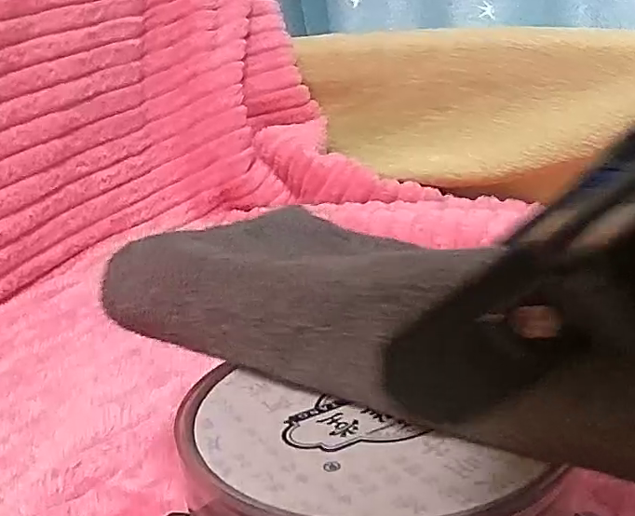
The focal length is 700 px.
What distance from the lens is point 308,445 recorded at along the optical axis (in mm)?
108

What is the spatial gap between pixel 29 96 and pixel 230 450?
14.36 inches

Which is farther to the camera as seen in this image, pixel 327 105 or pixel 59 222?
pixel 327 105

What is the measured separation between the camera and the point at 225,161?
1.697 ft

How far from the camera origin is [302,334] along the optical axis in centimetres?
11.9

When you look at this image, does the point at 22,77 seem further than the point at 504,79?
No

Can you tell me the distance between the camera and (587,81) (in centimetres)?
43.6

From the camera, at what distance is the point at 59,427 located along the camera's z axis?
262 millimetres

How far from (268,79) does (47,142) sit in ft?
0.60

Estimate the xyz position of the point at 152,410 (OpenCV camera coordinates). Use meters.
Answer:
(-0.068, 0.060, 0.270)

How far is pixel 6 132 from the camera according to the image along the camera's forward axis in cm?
38.9

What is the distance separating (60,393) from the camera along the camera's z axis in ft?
0.94

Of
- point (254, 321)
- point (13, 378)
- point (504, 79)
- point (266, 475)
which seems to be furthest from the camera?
point (504, 79)

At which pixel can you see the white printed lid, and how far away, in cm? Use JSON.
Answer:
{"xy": [311, 448], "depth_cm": 10.7}

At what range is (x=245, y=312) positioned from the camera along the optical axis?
0.13 m

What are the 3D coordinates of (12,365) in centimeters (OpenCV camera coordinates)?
(-15.2, 4.8, 31.8)

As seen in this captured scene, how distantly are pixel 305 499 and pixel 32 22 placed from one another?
399 mm

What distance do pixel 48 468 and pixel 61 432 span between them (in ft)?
0.08

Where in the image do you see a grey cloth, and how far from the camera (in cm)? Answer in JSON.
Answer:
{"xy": [274, 299], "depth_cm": 12.4}
